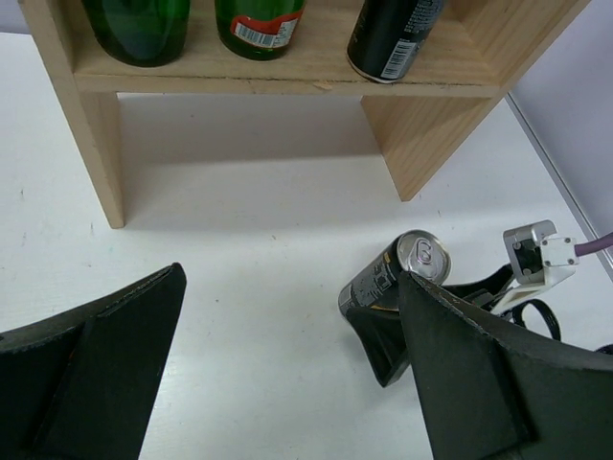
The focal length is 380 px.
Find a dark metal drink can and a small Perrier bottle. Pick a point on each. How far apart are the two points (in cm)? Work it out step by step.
Dark metal drink can: pixel (416, 251), depth ≈ 33.1 cm
Small Perrier bottle: pixel (256, 29), depth ≈ 26.6 cm
Offset in the image plane ≈ 21.0 cm
Depth offset = 33.1 - 26.6 = 6.5 cm
Straight-line distance = √(offset in the image plane² + depth offset²) = √(21.0² + 6.5²) = 22.0 cm
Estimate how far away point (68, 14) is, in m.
0.236
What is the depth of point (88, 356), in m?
0.085
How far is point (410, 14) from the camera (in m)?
0.263
